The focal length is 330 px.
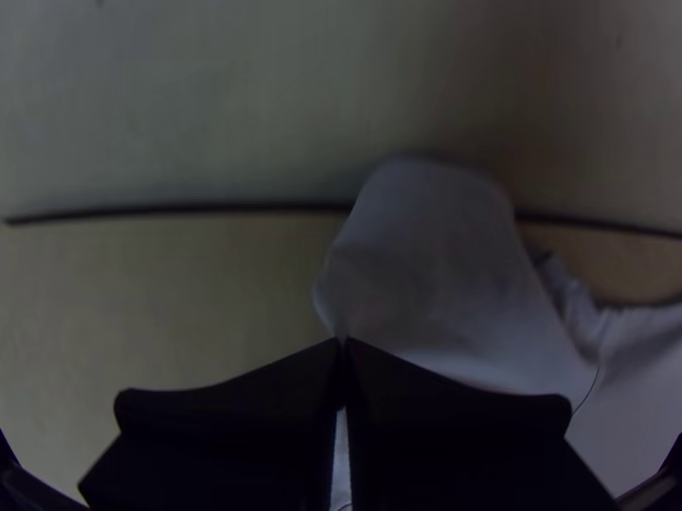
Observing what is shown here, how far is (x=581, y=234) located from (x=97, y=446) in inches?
14.53

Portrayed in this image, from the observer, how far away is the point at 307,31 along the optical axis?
108 mm

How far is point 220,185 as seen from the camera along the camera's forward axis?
196mm

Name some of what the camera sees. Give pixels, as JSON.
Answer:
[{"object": "cloth", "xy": [439, 275]}]

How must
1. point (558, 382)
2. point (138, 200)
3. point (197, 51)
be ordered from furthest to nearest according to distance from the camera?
1. point (138, 200)
2. point (558, 382)
3. point (197, 51)

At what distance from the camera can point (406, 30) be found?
107 millimetres

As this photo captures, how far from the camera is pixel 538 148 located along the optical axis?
6.55 inches

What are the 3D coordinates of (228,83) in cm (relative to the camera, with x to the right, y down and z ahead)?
(-5.1, -7.8, 12.8)

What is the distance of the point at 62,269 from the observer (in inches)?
6.36

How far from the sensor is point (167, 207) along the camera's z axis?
214mm

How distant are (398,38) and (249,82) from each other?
6.8cm

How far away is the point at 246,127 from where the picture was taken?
0.15m

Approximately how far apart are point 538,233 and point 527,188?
34 millimetres

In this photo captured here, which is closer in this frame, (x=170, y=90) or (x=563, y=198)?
(x=170, y=90)

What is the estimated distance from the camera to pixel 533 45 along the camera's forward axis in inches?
4.11

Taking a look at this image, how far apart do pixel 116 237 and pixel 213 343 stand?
9.8 cm

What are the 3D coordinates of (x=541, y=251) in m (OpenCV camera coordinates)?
(0.142, -0.003, 0.201)

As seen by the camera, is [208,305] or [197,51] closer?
[197,51]
